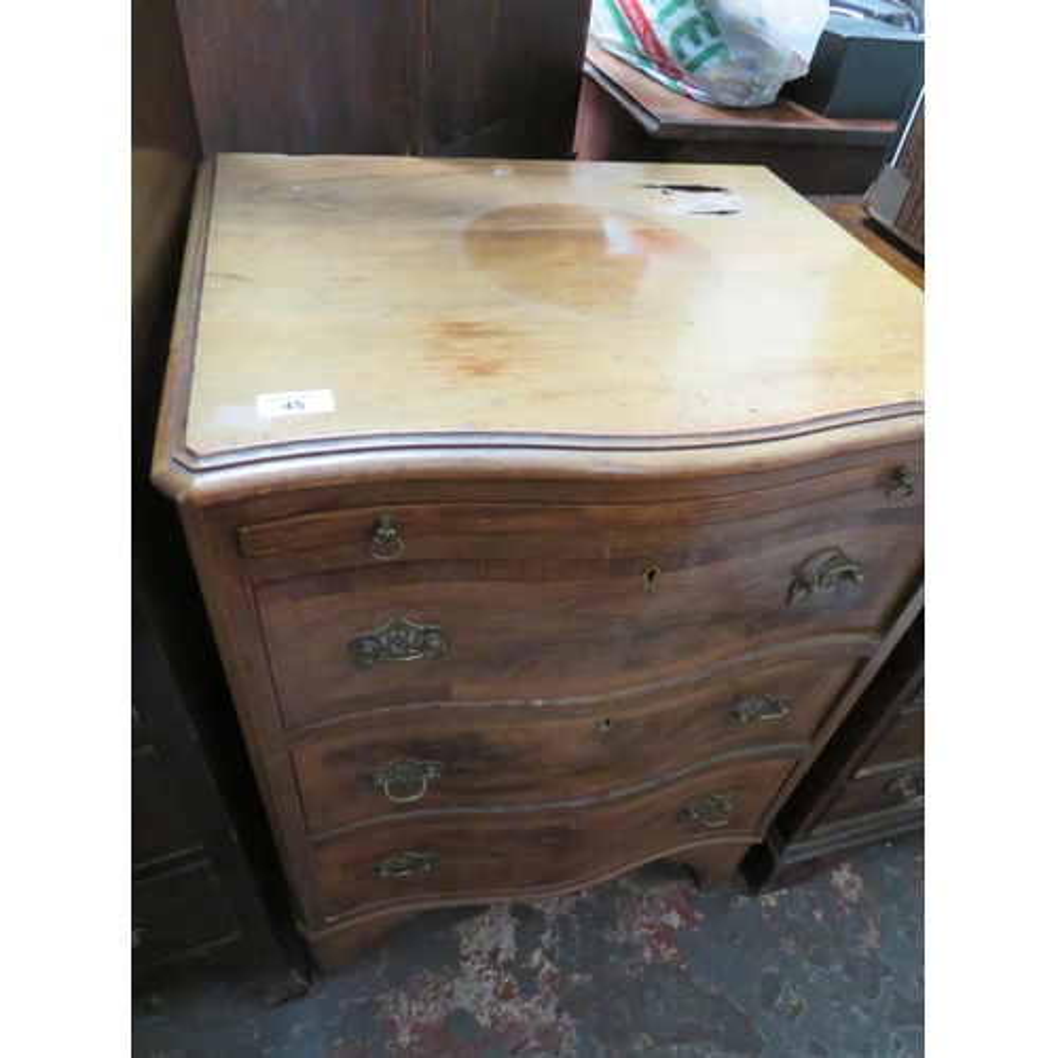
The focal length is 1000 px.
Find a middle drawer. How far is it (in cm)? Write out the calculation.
Location: (559, 743)
Opposite edges: (301, 786), (851, 676)
Apparent span = sqrt((851 - 301)^2 + (786 - 676)^2) = 561 px
Real span ≈ 56.1 cm
Distance from the camera = focal length * real span / apparent span = 1000 * 56.1 / 561 = 100.0 cm
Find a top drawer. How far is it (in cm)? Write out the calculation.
Location: (568, 523)
Opposite edges: (244, 555), (917, 491)
Apparent span = sqrt((917 - 244)^2 + (555 - 491)^2) = 676 px
Real span ≈ 52.5 cm
Distance from the camera = focal length * real span / apparent span = 1000 * 52.5 / 676 = 77.7 cm
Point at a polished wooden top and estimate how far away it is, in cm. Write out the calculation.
Location: (523, 307)
Opposite edges: (180, 307), (917, 314)
Apparent span = sqrt((917 - 180)^2 + (314 - 307)^2) = 737 px
Real span ≈ 63.1 cm
Distance from the camera = focal length * real span / apparent span = 1000 * 63.1 / 737 = 85.6 cm
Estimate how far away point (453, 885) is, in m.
1.162
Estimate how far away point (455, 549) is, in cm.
77.1
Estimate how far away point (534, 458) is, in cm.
71.1
